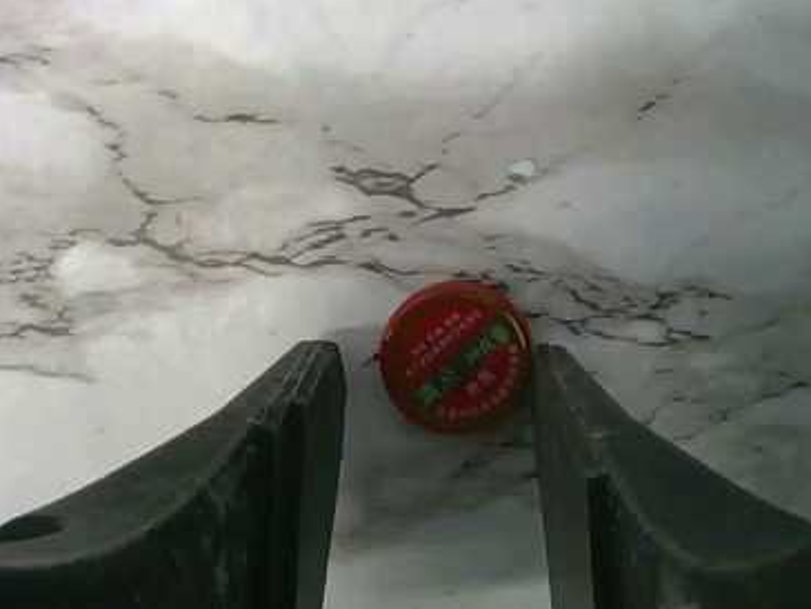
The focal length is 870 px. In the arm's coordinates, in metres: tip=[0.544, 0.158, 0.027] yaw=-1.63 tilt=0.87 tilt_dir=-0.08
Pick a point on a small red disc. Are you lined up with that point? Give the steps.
Small red disc: pixel (456, 347)
Where the gripper would land if lowered straight down: (432, 367)
Gap right in the picture ≈ 0.004 m
Gap up in the picture ≈ 0.003 m
Picture right, in the arm's axes = (cos(yaw), sin(yaw)) = (cos(-1.63), sin(-1.63)) = (-0.059, -0.998)
Picture up, in the arm's axes = (-sin(yaw), cos(yaw)) = (0.998, -0.059)
Move = gap right × picture right + gap up × picture up = 0.004 × (-0.059, -0.998) + 0.003 × (0.998, -0.059) = (0.003, -0.004) m
Target = tip + move = (0.544, 0.158) + (0.003, -0.004) = (0.547, 0.154) m
Distance to move = √(0.003² + (-0.004)²) = 0.005 m
Lined up (within 0.02 m)? 0.005 < 0.02, so yes
